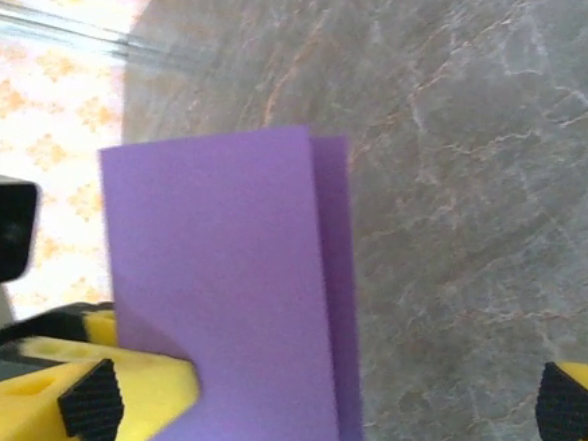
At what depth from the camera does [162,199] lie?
19.2cm

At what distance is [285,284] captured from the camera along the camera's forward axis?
18.1 cm

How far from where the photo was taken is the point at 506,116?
207 mm

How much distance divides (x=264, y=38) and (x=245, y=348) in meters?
0.286

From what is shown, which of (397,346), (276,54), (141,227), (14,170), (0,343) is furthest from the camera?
(14,170)

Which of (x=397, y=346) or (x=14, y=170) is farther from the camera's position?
(x=14, y=170)

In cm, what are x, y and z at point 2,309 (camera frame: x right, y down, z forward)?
(-12.6, 3.8, 23.7)

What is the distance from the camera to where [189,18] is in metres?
0.573

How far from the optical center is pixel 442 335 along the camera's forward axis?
23.1cm

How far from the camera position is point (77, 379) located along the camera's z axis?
0.085 meters

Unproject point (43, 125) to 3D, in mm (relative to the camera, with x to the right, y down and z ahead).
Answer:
(-373, -142, 799)

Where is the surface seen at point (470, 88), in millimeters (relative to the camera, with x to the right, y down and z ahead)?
(78, -58, 224)

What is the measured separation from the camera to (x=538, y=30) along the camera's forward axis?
19.6 cm

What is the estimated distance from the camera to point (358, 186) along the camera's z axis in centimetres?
28.9

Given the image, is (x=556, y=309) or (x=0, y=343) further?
(x=0, y=343)

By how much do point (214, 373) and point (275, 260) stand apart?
48 mm

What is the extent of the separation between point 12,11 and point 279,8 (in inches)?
22.70

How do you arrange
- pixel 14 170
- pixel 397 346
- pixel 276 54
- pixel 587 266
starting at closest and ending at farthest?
pixel 587 266 → pixel 397 346 → pixel 276 54 → pixel 14 170

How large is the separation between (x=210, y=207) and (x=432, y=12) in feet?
0.490

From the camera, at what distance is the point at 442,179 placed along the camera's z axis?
23.6 cm

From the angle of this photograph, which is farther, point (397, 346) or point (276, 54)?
point (276, 54)

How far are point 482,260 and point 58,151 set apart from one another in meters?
0.741

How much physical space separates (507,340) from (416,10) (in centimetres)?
16.4
